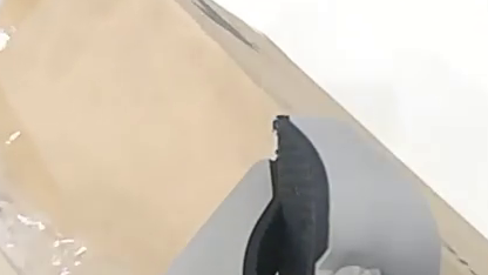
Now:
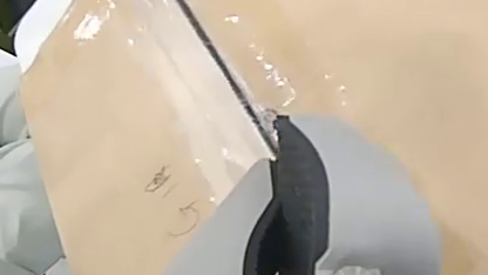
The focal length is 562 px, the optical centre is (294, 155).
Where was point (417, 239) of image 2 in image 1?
moved
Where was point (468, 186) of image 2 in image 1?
out of view
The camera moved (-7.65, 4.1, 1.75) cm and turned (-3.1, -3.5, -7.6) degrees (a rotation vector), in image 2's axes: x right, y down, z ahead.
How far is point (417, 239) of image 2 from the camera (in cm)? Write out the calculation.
Same point in image 1: it moved, so can't triangulate
Estimated depth ≈ 9.7 cm
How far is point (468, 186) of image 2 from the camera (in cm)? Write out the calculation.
Same point in image 1: out of view, so can't triangulate
Estimated depth ≈ 16.2 cm
